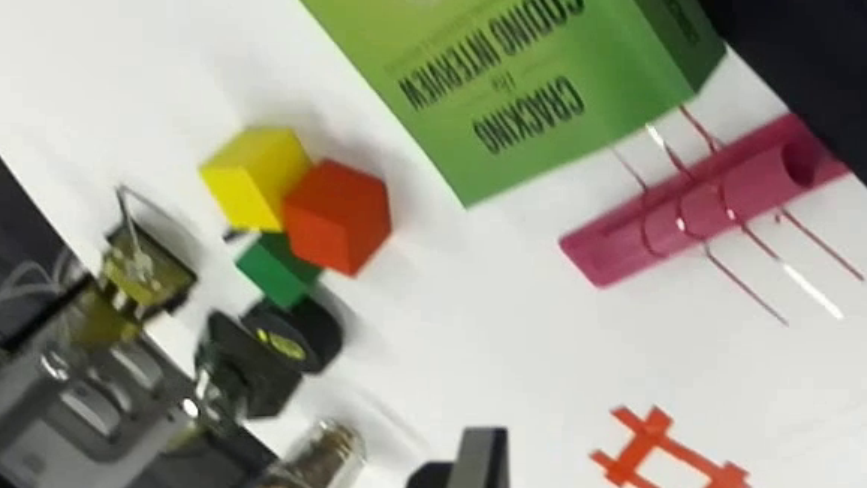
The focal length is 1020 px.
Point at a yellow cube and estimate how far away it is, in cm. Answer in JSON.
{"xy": [255, 171], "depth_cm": 68.6}
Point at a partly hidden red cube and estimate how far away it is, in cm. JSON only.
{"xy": [334, 201], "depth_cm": 69.2}
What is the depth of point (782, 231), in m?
0.567
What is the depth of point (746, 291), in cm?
61.0
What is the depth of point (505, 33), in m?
0.488
